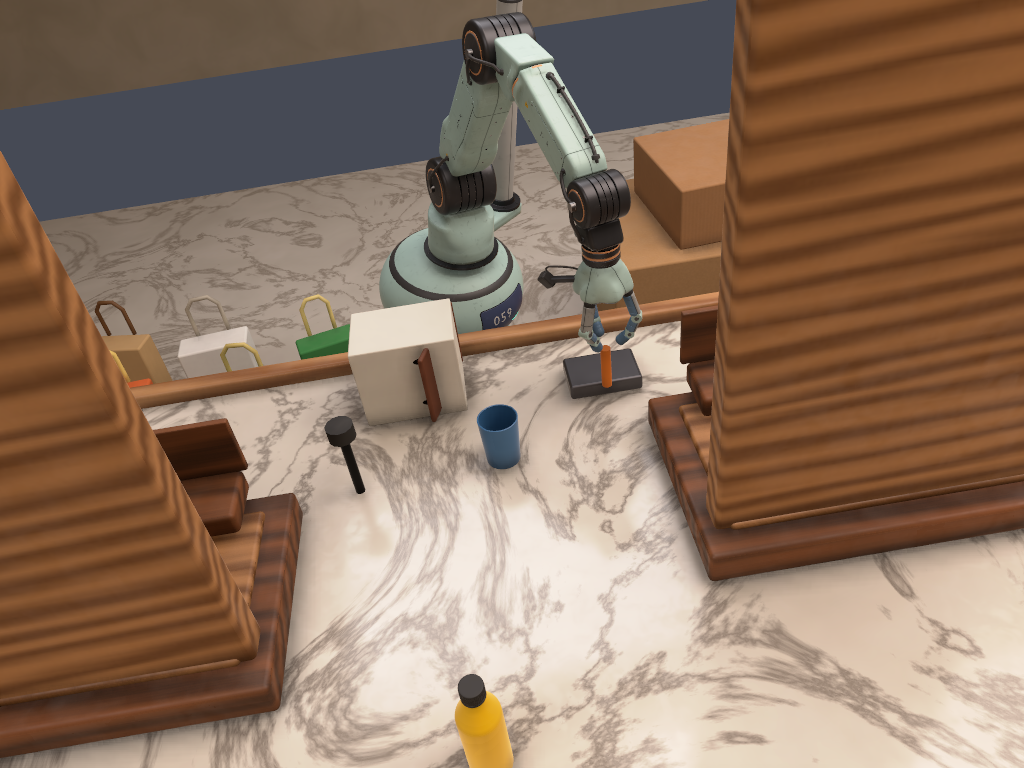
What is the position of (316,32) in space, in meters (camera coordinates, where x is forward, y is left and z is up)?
(5.847, 1.449, 2.604)

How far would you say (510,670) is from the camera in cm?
101.2

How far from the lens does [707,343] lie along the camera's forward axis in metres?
1.265

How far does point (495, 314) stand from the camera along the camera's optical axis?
1.762m

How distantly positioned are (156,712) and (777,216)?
92.3cm

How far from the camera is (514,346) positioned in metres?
1.546

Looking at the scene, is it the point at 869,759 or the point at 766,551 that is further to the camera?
the point at 766,551

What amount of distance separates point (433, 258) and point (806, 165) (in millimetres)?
1075

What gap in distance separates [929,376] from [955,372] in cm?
3.2

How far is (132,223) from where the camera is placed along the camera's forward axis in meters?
4.077

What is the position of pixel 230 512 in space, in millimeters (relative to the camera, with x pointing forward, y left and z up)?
(1149, 410, -187)

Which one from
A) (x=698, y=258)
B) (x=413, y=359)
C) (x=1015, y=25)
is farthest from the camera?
(x=698, y=258)

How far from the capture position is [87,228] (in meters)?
4.092

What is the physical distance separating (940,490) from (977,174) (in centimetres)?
47.7

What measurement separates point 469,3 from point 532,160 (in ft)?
7.978

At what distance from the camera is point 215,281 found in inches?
137.82

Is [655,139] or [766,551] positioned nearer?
[766,551]

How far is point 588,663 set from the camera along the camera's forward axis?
1007 millimetres

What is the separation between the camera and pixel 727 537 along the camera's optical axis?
1067 millimetres

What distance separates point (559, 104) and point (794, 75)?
535 mm

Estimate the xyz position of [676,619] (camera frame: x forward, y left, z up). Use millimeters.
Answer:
(1042, -217, -311)

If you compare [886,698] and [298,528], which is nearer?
[886,698]

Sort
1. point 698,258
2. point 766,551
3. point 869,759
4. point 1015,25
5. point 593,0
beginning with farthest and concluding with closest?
point 593,0
point 698,258
point 766,551
point 869,759
point 1015,25
